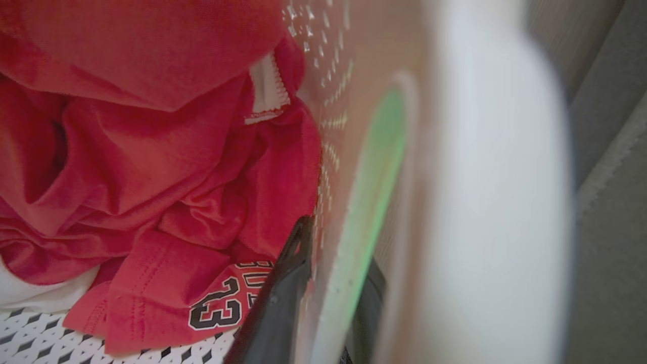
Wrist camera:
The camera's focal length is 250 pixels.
depth of point (x=581, y=20) (cm):
18.7
point (x=562, y=36) range from camera (cm):
19.2
distance point (x=581, y=20) to point (x=562, y=36) (cm):
1.8
